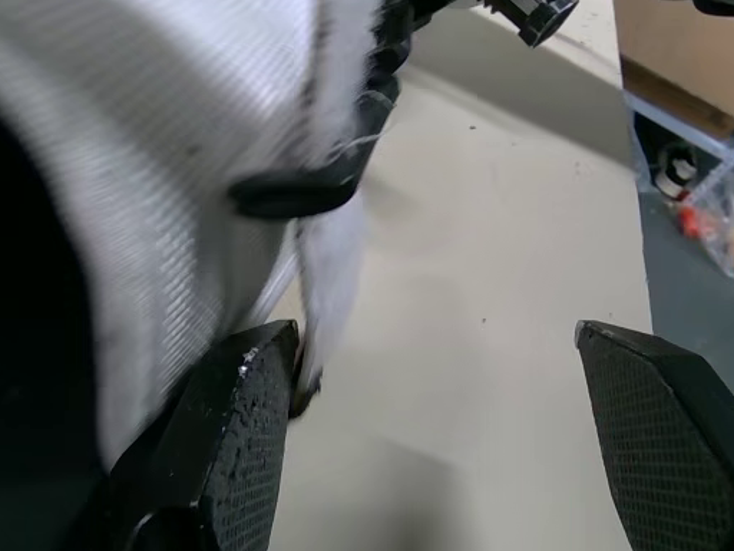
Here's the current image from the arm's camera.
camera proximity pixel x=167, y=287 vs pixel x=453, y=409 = Pixel x=167, y=287.
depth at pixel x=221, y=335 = 3 inches.
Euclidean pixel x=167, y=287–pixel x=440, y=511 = 3 inches.
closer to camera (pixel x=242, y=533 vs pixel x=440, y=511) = Pixel x=242, y=533.
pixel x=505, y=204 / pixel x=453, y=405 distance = 3 inches.
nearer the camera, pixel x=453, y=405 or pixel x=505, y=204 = Pixel x=453, y=405.
